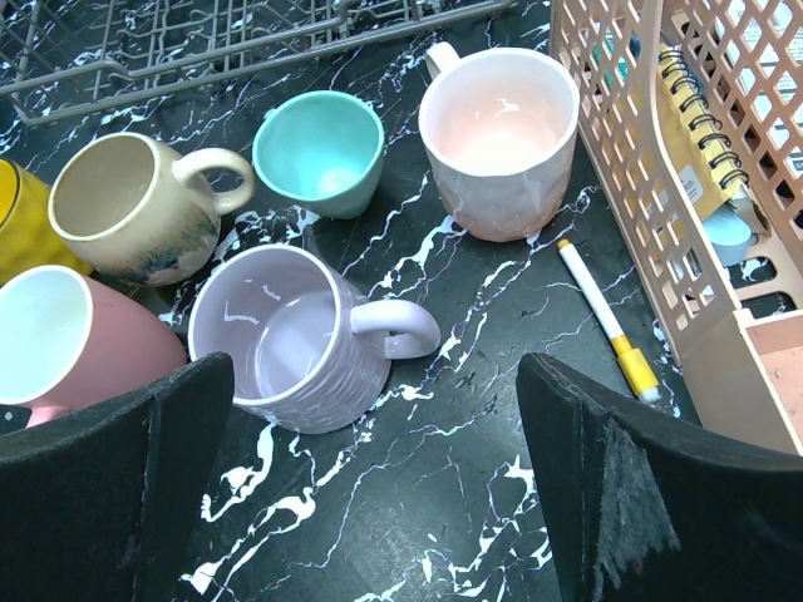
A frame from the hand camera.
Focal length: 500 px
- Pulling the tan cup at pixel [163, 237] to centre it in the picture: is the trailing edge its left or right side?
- Left.
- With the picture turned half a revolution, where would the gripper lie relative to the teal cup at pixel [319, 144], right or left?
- Left.
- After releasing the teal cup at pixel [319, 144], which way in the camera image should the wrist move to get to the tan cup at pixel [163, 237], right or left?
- Left.
